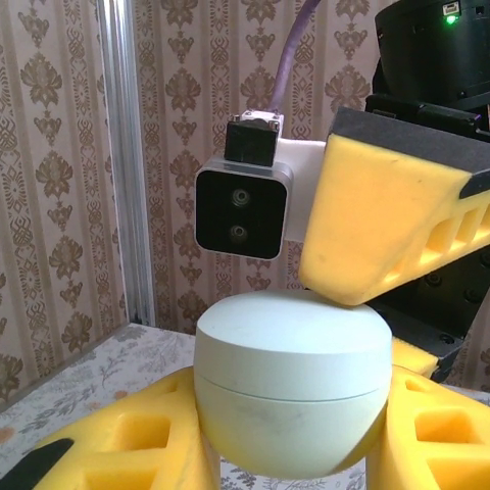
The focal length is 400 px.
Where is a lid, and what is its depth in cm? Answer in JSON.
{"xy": [290, 346], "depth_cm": 6.3}
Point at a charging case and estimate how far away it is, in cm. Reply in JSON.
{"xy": [292, 366], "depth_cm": 6.2}
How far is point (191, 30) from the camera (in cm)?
64.8
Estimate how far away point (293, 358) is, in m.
0.06
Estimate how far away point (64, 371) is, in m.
0.61
